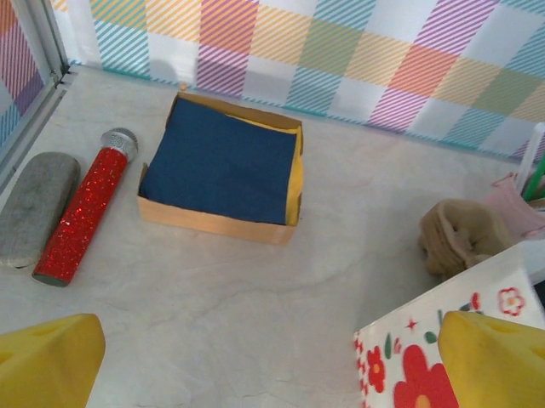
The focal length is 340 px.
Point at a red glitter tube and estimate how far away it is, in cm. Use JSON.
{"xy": [83, 208], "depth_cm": 40.4}
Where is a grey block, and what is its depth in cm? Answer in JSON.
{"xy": [34, 208], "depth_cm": 39.2}
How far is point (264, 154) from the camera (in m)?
0.523
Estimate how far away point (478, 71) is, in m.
0.590
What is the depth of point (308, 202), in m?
0.533
